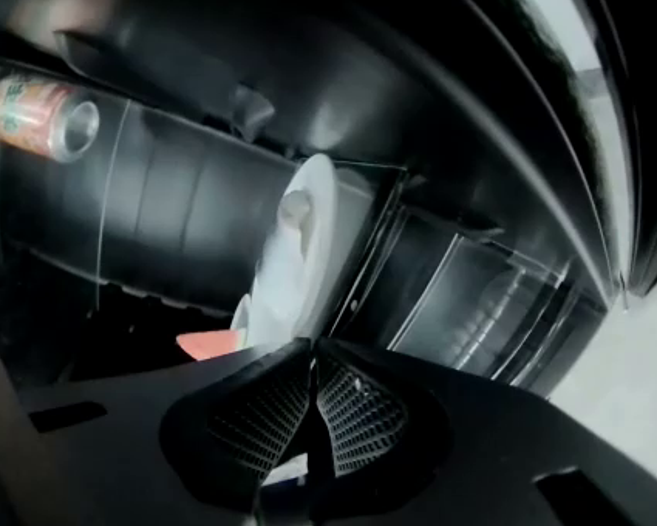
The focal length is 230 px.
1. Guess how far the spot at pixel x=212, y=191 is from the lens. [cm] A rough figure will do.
26
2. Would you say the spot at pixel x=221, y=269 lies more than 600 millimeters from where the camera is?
No
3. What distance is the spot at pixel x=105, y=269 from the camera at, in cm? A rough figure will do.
24
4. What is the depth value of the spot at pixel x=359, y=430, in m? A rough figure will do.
0.09
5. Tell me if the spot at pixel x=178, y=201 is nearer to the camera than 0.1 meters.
No
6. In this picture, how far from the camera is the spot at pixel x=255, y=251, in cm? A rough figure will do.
31
